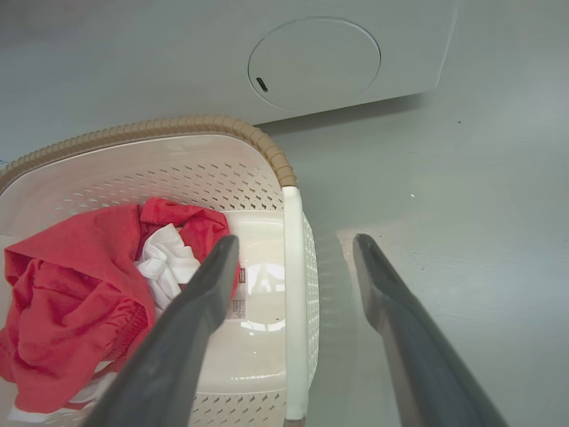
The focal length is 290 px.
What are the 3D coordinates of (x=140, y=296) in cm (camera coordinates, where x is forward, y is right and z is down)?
(23.1, -11.3, 6.5)

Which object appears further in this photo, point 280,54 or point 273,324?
point 273,324

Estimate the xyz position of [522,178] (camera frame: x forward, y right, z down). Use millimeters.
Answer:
(247, 214, -33)

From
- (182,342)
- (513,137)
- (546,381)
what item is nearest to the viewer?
(182,342)

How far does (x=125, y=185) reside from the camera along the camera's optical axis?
0.28m

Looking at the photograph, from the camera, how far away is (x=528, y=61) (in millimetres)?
271

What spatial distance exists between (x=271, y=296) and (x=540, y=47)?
36.3 cm

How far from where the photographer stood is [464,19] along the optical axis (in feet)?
0.99

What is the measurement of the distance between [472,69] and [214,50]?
0.817ft

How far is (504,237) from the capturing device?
239mm

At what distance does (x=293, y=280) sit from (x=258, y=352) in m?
0.18

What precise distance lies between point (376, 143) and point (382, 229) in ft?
0.30

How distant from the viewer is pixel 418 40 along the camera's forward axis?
217 millimetres

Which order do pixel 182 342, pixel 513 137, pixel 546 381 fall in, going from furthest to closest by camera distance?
1. pixel 513 137
2. pixel 546 381
3. pixel 182 342

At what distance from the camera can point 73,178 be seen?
264 mm

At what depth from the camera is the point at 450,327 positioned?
23.5 cm

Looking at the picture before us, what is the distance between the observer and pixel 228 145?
0.20 meters

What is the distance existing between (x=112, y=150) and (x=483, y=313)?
32.7 centimetres

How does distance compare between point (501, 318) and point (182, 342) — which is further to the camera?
point (501, 318)

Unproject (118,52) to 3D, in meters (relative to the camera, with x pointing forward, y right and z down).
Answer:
(0.233, -0.123, -0.120)

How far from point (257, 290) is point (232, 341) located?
0.187 ft

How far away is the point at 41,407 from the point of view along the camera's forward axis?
0.21 meters
